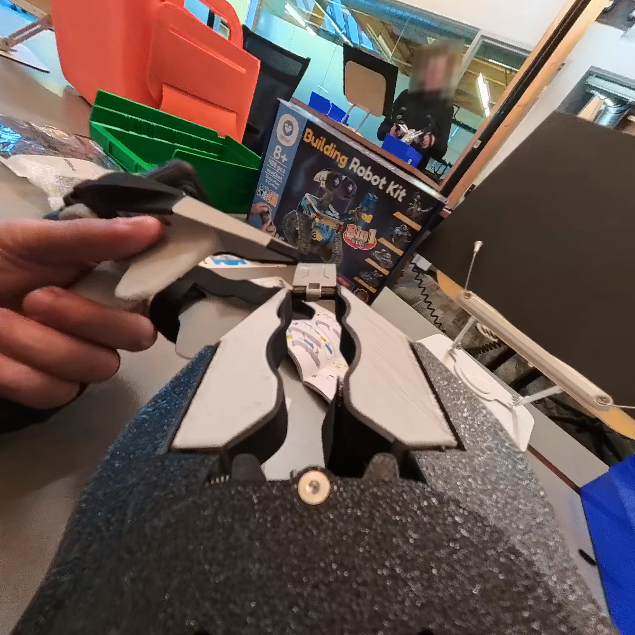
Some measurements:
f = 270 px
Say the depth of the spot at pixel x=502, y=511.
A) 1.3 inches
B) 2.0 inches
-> B)
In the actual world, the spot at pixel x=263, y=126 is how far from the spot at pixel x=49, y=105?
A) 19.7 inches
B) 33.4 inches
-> B)
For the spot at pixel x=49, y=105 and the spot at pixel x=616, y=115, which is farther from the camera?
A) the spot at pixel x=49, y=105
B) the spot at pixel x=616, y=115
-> B)
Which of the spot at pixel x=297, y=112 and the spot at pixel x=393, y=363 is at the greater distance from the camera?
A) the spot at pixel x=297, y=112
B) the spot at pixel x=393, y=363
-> A)
